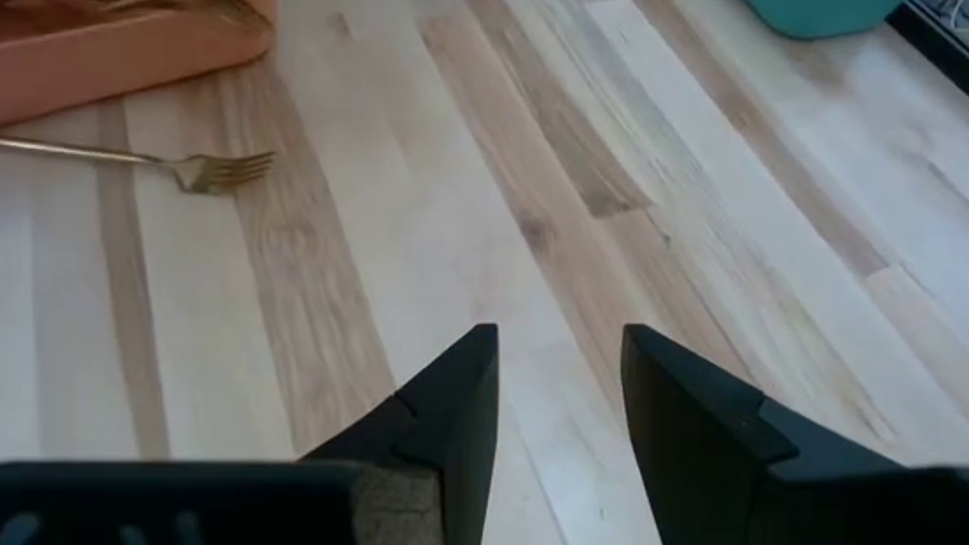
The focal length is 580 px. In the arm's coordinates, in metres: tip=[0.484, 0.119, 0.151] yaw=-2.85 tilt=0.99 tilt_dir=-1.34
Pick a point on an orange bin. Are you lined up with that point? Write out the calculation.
Orange bin: pixel (89, 27)
Spot straight below the gripper: (501, 515)
Error right in the picture: about -0.210 m
Error up in the picture: about 0.200 m
Picture right, in the arm's axes = (cos(yaw), sin(yaw)) = (cos(-2.85), sin(-2.85)) = (-0.958, -0.287)
Picture up, in the arm's axes = (-sin(yaw), cos(yaw)) = (0.287, -0.958)
Move = error right * picture right + error up * picture up = -0.210 * (-0.958, -0.287) + 0.200 * (0.287, -0.958) = (0.259, -0.131) m
Goal = tip + move = (0.484, 0.119) + (0.259, -0.131) = (0.743, -0.012) m
Length of the move = sqrt(0.259^2 + (-0.131)^2) = 0.290 m
Lined up (within 0.02 m)? 0.290 >= 0.02, so no
